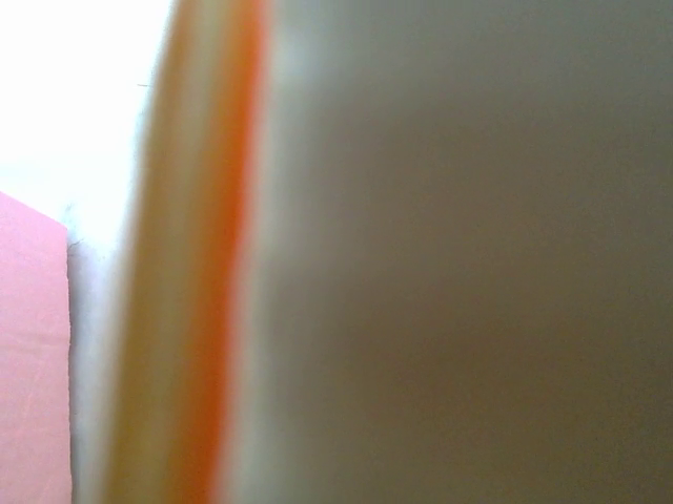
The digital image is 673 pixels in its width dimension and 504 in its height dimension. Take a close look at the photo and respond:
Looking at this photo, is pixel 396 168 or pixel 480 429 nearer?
pixel 480 429

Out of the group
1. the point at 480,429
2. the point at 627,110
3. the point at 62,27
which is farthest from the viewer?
the point at 62,27

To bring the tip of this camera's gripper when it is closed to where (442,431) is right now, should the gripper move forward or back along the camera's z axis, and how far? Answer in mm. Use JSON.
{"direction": "back", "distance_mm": 25}

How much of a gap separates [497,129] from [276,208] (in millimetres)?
74

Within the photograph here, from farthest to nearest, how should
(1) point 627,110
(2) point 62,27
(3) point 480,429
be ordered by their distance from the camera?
(2) point 62,27, (1) point 627,110, (3) point 480,429

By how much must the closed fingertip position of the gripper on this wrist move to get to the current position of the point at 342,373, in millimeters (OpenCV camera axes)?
(2, -2, 20)

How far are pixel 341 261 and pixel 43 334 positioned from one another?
0.276 ft

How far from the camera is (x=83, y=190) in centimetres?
14.2

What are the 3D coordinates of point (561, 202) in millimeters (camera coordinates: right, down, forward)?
(67, -15, 119)

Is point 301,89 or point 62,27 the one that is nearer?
point 301,89

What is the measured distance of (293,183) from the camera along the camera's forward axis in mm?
132

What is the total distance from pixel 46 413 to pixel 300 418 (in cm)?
7.8

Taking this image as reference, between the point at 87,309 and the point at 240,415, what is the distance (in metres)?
0.060

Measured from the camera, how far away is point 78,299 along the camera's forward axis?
13.0cm

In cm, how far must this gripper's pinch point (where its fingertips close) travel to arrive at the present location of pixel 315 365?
2.2

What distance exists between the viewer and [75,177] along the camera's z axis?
0.144 meters

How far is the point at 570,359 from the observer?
0.106 metres

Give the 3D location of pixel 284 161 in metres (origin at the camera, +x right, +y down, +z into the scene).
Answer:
(-0.015, -0.030, 0.135)

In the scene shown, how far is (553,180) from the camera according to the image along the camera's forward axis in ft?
0.398

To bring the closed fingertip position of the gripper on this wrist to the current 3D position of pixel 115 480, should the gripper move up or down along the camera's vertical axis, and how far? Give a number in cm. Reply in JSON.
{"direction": "down", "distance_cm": 2.7}

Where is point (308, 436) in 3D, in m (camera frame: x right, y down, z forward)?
(-0.004, 0.030, 0.067)

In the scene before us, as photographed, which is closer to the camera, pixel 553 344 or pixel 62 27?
pixel 553 344

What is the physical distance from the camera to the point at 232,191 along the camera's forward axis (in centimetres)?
13.4

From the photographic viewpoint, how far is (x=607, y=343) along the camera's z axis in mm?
106

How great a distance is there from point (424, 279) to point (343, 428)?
46 millimetres

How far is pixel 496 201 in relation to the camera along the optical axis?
0.122m

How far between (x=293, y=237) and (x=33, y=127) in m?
0.112
